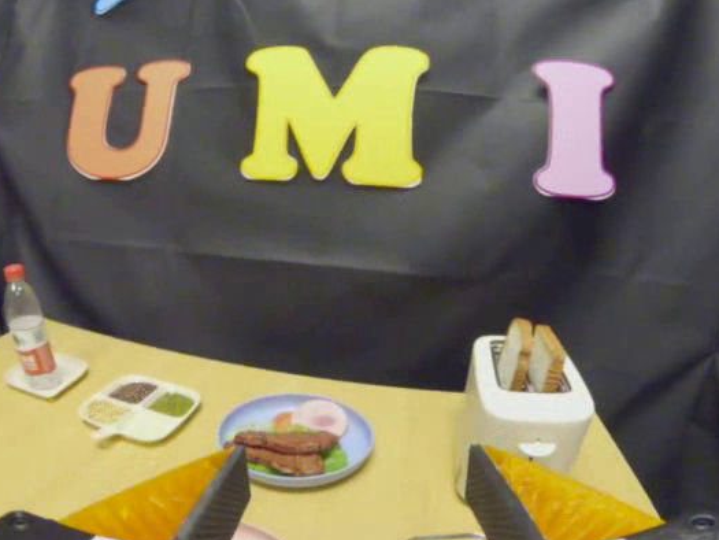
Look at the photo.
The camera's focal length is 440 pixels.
Query: Find a white toaster. Give the pixel, then the depth in cm.
Result: (521, 417), 37.0 centimeters
Query: Estimate the camera's range to pixel (686, 272). Give it in cm.
Result: 70.1 centimeters.
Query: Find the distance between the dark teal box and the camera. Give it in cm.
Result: This image doesn't seem to have a dark teal box in it.
Query: Report the point-to-point distance between pixel (685, 65) and pixel (118, 400). Give it in cm.
Result: 123.2 centimeters.
